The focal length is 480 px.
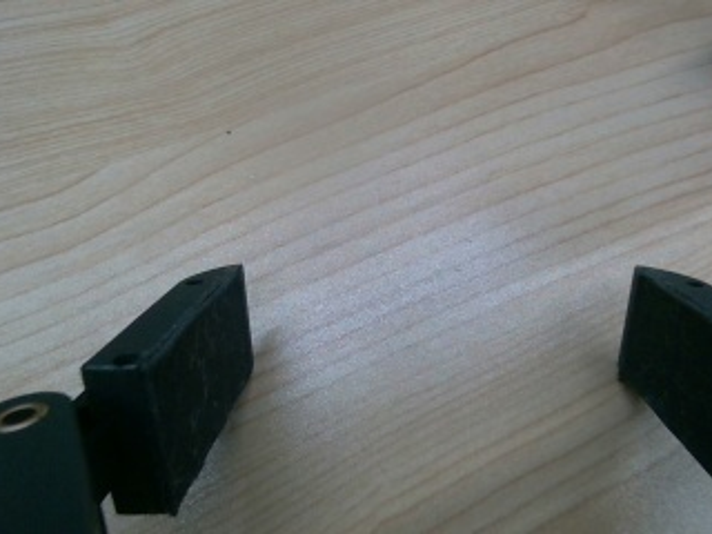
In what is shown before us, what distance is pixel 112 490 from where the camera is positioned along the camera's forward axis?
62mm

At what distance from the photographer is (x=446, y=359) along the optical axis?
0.102 meters

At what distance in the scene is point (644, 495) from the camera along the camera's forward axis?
0.086 m

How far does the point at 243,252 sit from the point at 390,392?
0.158ft

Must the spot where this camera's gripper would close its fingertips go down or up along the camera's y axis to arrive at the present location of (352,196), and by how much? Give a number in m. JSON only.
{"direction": "up", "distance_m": 0.025}

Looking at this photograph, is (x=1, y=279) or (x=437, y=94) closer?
(x=1, y=279)

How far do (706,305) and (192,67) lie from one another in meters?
0.146

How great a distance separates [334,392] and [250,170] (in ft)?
0.209

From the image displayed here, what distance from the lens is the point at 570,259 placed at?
0.111 meters

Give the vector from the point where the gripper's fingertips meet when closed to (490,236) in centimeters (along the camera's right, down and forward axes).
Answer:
(1.5, -1.5, 0.3)

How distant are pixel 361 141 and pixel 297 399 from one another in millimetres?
71

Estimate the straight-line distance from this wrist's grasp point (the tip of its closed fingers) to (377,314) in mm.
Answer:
14

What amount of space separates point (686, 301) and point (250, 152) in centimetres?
10.7

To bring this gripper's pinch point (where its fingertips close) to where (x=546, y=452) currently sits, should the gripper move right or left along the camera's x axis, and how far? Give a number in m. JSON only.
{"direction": "right", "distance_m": 0.019}

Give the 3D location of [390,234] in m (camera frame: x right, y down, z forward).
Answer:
(0.009, -0.008, 0.117)

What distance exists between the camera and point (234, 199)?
0.411ft

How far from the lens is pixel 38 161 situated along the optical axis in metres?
0.135

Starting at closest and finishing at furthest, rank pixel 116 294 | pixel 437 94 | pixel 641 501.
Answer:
pixel 641 501, pixel 116 294, pixel 437 94

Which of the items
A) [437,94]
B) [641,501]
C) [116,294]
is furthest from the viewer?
[437,94]

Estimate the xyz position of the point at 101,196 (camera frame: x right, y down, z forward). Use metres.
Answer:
(-0.065, -0.018, 0.128)

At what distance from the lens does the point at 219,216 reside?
123mm

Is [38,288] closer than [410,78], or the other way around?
[38,288]

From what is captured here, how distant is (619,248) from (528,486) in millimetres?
60

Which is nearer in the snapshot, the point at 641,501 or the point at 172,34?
the point at 641,501

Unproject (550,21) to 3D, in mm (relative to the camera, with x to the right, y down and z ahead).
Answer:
(64, -81, 153)

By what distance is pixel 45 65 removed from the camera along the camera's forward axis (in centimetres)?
15.3

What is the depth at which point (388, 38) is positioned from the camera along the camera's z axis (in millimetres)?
152
